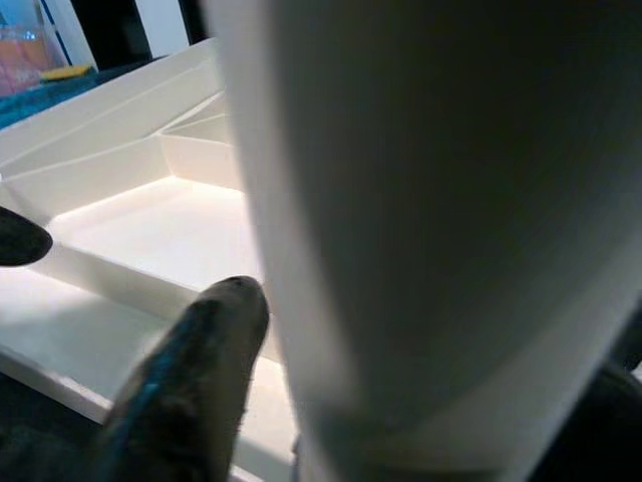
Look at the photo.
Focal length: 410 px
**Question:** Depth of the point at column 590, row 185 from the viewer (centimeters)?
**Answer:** 4.4

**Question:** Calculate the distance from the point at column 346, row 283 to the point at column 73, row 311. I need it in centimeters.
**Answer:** 19.5

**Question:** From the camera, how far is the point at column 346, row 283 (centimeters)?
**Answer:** 6.1

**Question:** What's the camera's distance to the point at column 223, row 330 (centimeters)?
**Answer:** 7.2

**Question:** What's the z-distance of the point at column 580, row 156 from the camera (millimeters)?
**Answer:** 41

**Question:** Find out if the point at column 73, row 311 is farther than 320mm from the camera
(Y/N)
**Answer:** N

